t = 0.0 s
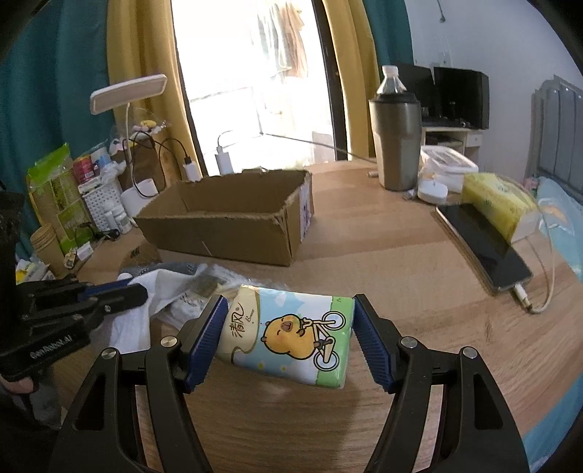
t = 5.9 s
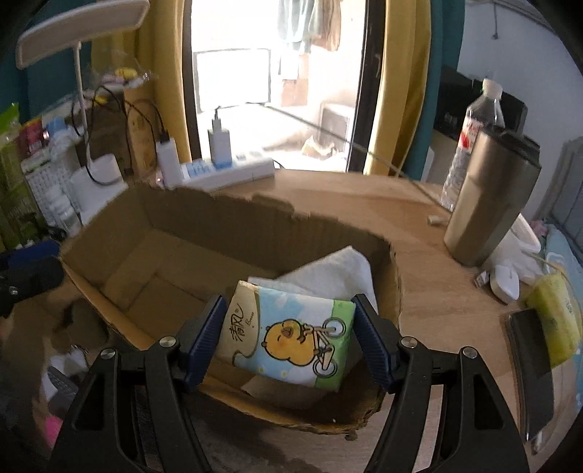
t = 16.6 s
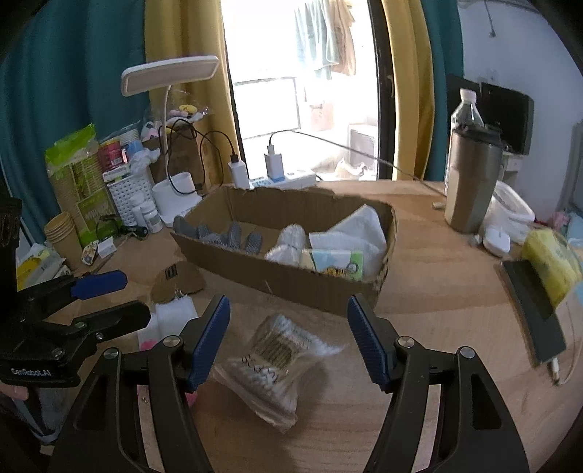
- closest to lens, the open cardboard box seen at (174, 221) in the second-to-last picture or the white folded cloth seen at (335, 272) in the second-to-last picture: The white folded cloth.
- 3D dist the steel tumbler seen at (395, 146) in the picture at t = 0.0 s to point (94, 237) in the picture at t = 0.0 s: 66 cm.
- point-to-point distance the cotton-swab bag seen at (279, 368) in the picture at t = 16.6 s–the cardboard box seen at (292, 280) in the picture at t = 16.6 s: 8 cm.
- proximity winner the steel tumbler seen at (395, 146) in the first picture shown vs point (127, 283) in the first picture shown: Point (127, 283) in the first picture shown.
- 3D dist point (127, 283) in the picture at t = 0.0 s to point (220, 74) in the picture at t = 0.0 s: 199 cm.
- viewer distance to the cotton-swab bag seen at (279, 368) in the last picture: 15 cm.
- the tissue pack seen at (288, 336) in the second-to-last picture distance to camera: 10 cm.
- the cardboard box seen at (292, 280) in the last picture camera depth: 20 cm.
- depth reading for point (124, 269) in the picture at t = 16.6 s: 31 cm.
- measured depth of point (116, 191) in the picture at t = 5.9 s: 28 cm.
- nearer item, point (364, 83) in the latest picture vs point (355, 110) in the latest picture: Point (364, 83) in the latest picture.
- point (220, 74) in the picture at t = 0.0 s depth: 147 cm.
